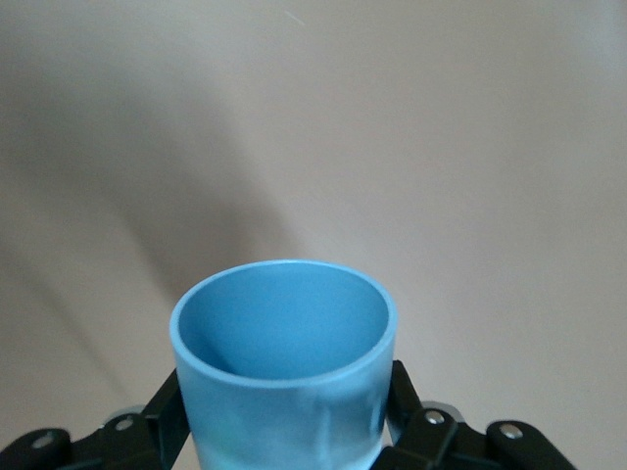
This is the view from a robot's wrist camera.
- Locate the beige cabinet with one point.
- No beige cabinet in this image
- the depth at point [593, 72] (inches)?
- Approximately 11.6 inches
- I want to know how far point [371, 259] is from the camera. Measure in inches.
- Approximately 11.3 inches
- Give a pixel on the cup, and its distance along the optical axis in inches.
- [284, 392], 3.9 inches
